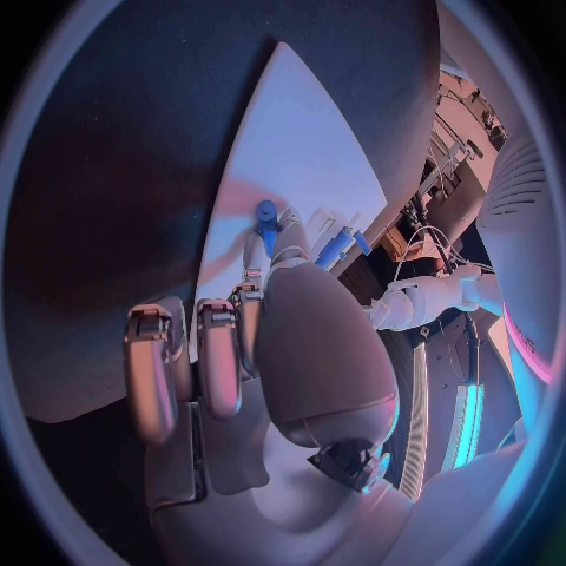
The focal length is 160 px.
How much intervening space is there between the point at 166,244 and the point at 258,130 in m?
0.077

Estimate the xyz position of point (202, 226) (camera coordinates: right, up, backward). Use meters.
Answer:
(-0.050, 0.029, -0.096)

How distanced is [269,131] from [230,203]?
41 millimetres

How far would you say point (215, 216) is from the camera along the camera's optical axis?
9.0 cm

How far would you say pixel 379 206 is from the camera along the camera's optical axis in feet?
0.938

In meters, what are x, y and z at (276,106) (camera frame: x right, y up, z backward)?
(-0.001, 0.070, -0.061)

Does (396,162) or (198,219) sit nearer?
(198,219)

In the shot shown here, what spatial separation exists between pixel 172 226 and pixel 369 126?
16.9 cm

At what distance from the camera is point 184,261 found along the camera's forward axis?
105 millimetres

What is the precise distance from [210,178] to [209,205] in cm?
1.5

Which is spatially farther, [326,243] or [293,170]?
[326,243]

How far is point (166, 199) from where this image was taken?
0.067 meters

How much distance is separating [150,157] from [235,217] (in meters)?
0.060

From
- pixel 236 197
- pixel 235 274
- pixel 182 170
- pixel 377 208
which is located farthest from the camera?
pixel 377 208

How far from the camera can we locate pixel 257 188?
94 millimetres

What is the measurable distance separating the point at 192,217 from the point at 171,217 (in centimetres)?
1.3

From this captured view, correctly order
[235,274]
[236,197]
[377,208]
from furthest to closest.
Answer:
[377,208] → [235,274] → [236,197]

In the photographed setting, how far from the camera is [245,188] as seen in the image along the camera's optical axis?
0.291 feet

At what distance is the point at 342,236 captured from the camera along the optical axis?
7.24 inches

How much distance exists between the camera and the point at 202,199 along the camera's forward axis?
0.082 m

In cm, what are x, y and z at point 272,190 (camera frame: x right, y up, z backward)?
(-0.4, 5.1, -10.3)

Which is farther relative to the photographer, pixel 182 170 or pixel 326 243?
pixel 326 243

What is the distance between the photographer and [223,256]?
0.396ft
